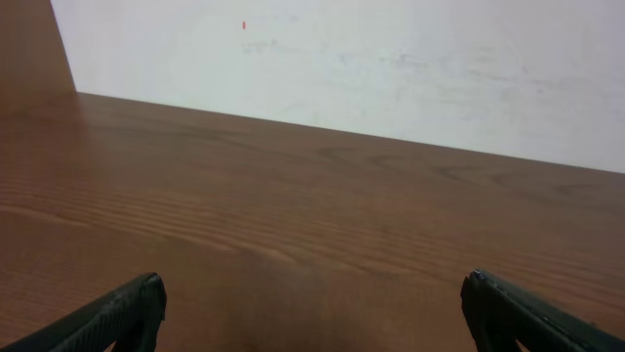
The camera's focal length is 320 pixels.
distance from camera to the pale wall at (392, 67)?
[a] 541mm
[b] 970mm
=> a
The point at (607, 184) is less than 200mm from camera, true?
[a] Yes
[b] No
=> b
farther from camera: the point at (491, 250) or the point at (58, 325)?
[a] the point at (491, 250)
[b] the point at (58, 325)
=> a
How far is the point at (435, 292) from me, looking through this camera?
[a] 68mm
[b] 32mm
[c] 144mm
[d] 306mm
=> d
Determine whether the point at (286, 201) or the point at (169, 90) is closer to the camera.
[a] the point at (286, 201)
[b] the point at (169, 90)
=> a
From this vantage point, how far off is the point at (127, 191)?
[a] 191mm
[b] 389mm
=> b
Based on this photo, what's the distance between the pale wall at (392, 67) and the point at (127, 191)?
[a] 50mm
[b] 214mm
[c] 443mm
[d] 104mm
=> c
